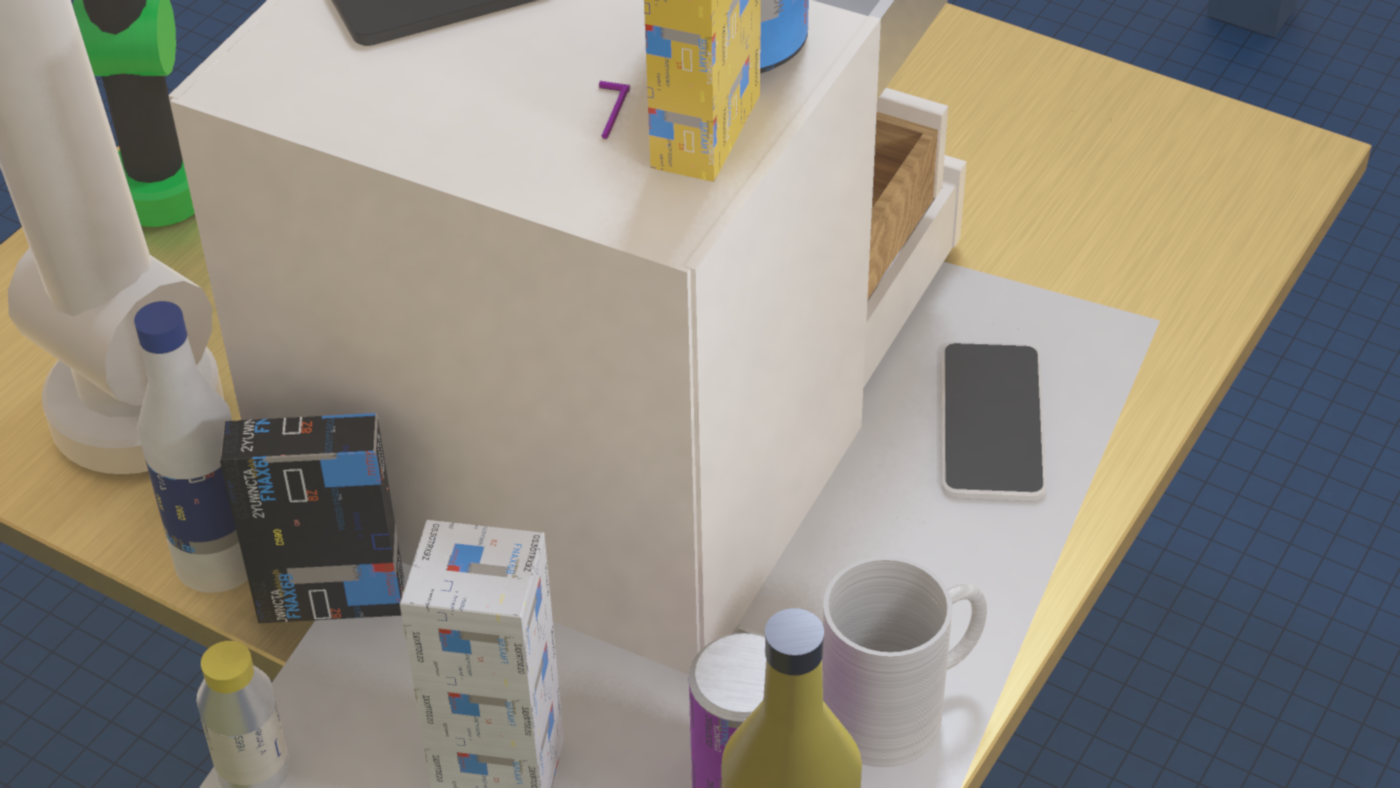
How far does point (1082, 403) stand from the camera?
5.673 feet

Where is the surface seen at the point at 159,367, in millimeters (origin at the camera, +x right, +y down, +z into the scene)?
(-338, -17, 1484)

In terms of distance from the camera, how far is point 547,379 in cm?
142.1

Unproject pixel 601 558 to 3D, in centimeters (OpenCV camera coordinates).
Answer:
(-6.3, 10.5, 151.9)

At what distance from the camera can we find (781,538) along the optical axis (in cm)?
162.1

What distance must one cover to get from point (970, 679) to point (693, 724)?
22.3 cm

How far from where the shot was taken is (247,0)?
3.099 meters

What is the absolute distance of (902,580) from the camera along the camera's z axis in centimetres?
149.1

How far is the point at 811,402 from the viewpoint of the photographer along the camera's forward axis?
1583 mm

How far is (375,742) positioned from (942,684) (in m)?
0.366

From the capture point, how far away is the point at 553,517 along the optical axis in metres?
1.514

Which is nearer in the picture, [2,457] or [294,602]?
[294,602]

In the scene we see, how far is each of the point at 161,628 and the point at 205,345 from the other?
0.763 m

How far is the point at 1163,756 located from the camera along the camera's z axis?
224.0 centimetres

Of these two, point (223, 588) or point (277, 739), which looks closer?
point (277, 739)

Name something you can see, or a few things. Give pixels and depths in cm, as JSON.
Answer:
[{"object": "bottle", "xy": [186, 454], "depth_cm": 151.9}, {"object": "box", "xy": [313, 517], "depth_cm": 152.4}]

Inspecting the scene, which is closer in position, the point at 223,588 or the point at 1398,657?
the point at 223,588

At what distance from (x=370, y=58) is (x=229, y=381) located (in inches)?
15.90
